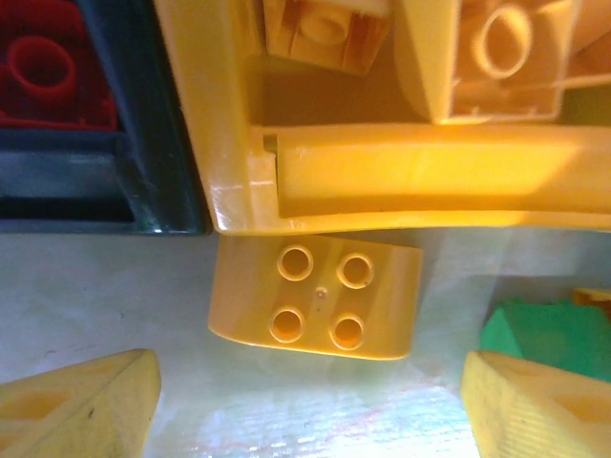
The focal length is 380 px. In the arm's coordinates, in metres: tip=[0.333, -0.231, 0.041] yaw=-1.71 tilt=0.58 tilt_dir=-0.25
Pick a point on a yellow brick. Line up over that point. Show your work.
Yellow brick: at (315, 305)
Going straight down, the gripper lands at: (309, 343)
Error right in the picture ≈ 0.001 m
Error up in the picture ≈ 0.009 m
Picture right, in the arm's axes = (cos(yaw), sin(yaw)) = (cos(-1.71), sin(-1.71)) = (-0.139, -0.990)
Picture up, in the arm's axes = (-sin(yaw), cos(yaw)) = (0.990, -0.139)
Move = error right · picture right + error up · picture up = 0.001 · (-0.139, -0.990) + 0.009 · (0.990, -0.139) = (0.009, -0.002) m
New position = tip + move = (0.333, -0.231) + (0.009, -0.002) = (0.342, -0.233) m
Distance to move = √(0.009² + (-0.002)²) = 0.009 m
Already lined up (within 0.02 m)? 0.009 < 0.02, so yes
